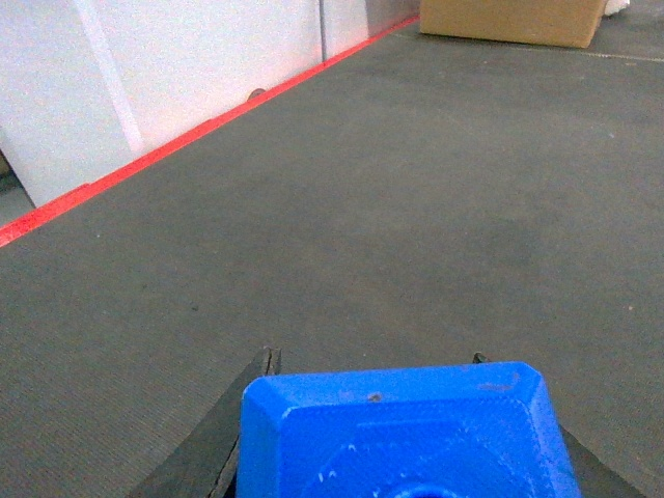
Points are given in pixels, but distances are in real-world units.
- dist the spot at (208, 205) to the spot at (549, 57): 950 mm
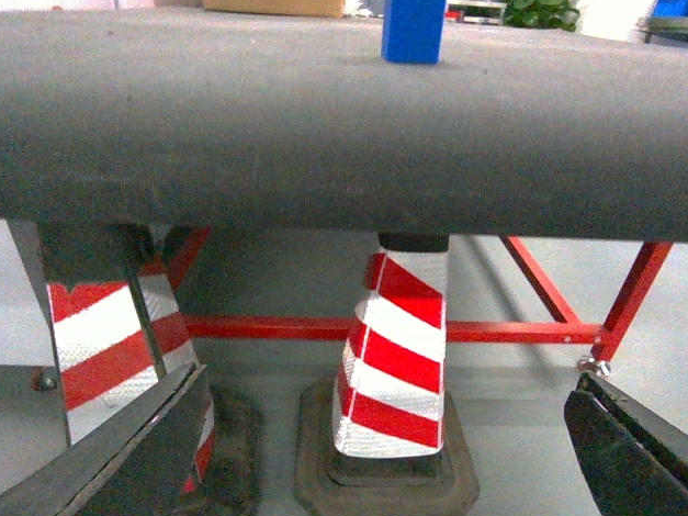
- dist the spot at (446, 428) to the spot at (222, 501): 470 mm
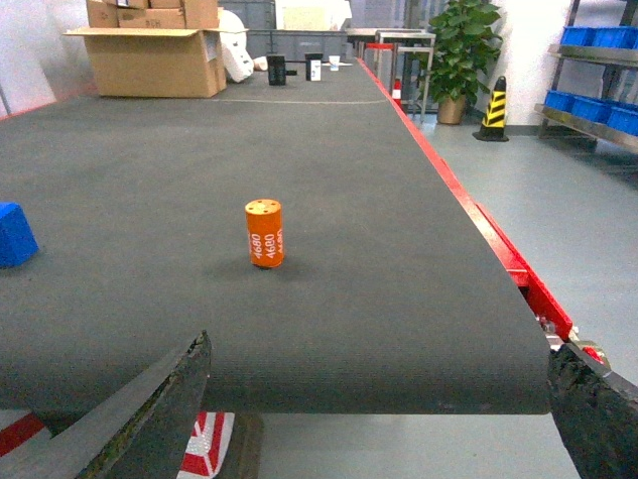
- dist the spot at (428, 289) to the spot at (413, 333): 83 mm
